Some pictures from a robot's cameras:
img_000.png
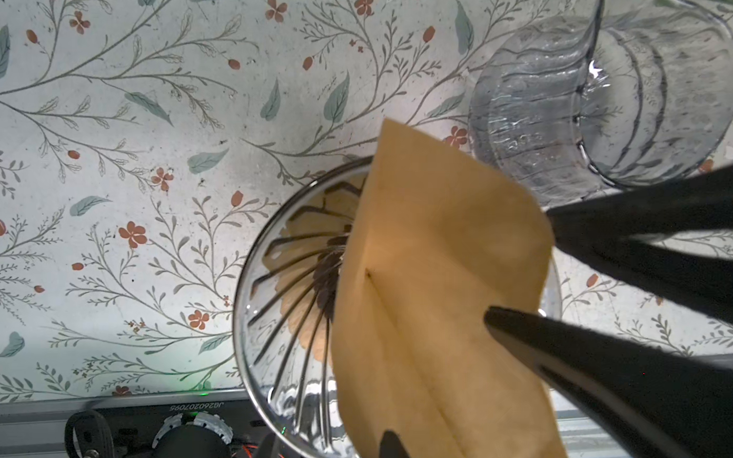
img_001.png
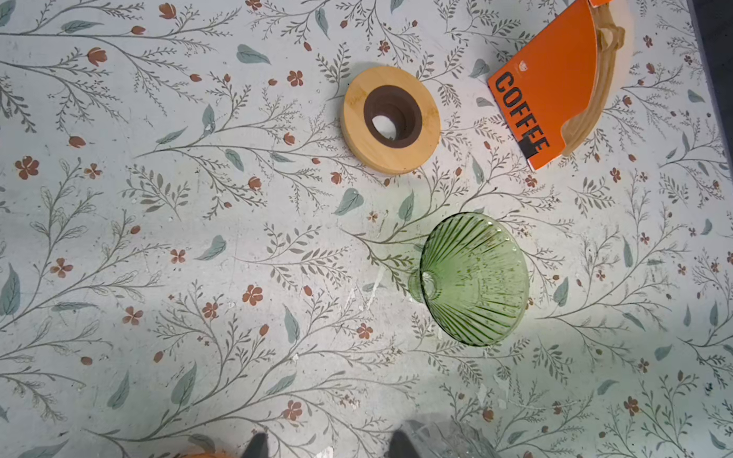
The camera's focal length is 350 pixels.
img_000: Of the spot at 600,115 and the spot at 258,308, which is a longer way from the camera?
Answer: The spot at 600,115
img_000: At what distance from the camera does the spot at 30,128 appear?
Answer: 22.6 centimetres
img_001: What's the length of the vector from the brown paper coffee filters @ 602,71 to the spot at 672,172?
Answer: 24.2 centimetres
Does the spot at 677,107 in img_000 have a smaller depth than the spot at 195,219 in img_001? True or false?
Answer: True
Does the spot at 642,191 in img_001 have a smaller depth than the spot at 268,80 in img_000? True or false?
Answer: False
